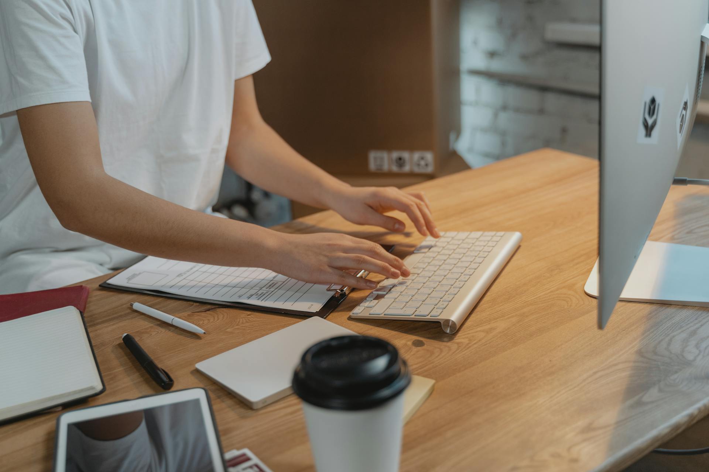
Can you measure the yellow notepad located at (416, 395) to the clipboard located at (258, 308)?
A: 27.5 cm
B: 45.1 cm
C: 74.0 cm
A

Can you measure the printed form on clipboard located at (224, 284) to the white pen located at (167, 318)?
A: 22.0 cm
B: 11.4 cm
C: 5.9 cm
B

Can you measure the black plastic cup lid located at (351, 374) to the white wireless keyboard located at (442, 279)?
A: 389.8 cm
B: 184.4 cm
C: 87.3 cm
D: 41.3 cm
D

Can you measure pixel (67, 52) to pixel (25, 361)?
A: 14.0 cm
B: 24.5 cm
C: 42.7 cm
C

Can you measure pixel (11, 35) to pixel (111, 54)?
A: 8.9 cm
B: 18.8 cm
B

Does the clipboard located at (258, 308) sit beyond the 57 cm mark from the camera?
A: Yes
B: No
A

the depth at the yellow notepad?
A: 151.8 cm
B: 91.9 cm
B

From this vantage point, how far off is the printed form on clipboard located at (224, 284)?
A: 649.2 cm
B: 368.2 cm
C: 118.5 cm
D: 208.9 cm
C

